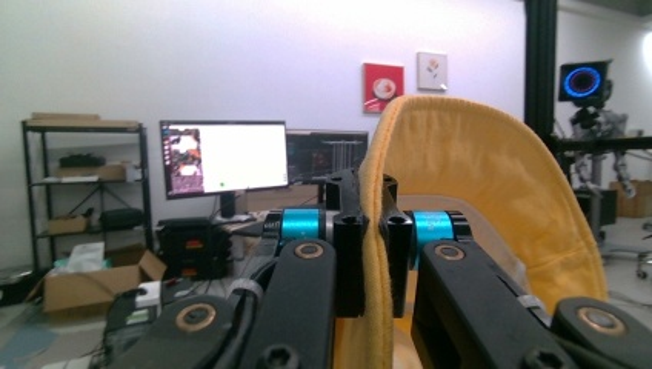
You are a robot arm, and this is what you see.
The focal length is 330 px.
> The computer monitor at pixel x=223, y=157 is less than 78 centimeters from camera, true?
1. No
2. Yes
1.
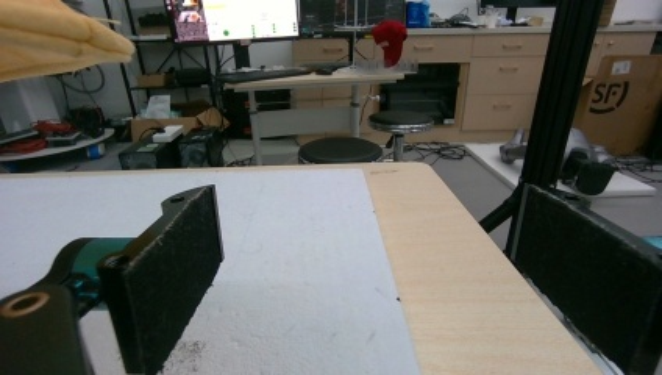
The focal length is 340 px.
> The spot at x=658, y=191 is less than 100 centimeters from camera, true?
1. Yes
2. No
2.
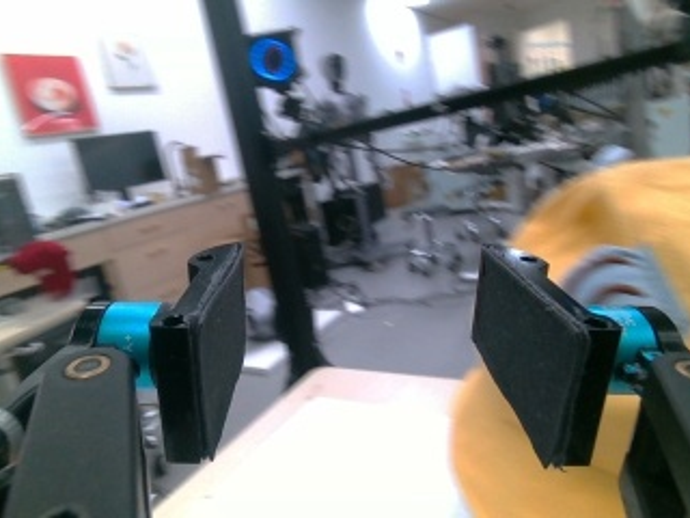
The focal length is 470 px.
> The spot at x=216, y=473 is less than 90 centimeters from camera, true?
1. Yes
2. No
1.
